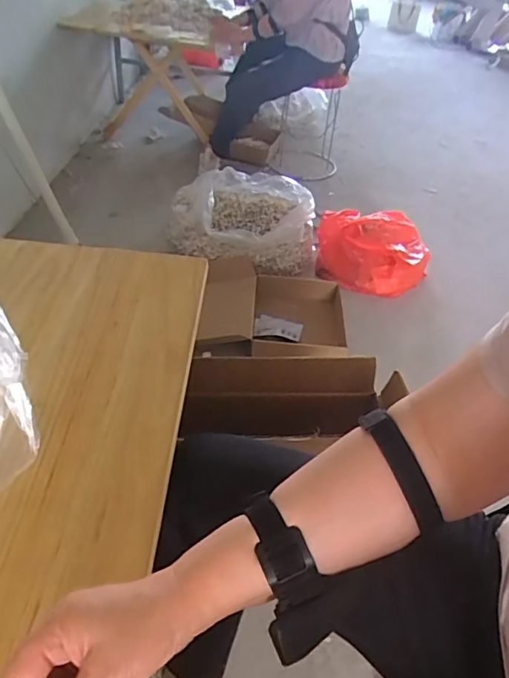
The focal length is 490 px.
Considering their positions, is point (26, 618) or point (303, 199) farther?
point (303, 199)

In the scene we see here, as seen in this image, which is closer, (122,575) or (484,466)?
(484,466)

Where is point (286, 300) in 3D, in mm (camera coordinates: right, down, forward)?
(96, -118, 1499)

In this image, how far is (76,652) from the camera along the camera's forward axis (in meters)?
0.314

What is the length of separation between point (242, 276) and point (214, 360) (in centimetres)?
75.5

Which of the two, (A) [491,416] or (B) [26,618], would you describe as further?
(B) [26,618]

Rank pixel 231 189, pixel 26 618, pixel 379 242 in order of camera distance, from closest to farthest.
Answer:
pixel 26 618
pixel 379 242
pixel 231 189

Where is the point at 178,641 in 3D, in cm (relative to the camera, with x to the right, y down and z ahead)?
(-5.0, 19.9, 32.6)

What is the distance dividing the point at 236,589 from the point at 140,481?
207mm

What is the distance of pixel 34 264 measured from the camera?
2.545 feet

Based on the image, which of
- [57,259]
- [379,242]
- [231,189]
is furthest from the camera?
[231,189]

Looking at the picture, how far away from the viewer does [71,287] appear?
2.466 feet

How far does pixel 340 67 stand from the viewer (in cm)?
201.4

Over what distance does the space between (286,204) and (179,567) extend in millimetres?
1456

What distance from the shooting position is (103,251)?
0.815 metres

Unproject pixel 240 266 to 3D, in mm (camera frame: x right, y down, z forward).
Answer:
(-46, -229, 1565)

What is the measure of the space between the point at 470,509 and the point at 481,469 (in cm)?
4.9

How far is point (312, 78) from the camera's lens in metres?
2.180

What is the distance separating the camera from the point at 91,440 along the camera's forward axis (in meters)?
0.547

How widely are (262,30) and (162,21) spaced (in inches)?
20.37

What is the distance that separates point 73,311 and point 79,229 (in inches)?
42.68

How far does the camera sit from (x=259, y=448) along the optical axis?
0.602 metres

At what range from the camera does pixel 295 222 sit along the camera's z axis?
5.074 feet
